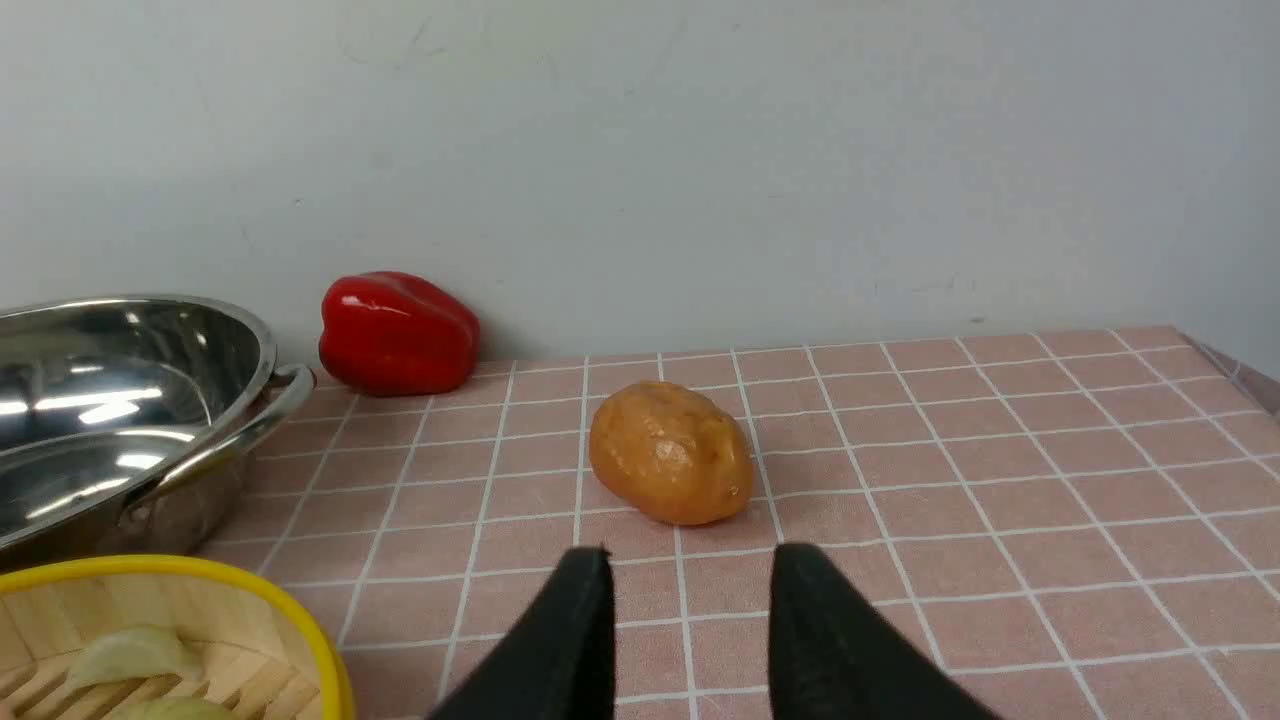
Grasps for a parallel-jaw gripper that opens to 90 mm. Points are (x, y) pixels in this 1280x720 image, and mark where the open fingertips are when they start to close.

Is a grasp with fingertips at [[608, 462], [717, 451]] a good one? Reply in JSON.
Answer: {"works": false, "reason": "too_narrow"}

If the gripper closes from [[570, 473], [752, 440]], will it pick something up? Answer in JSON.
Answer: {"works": true}

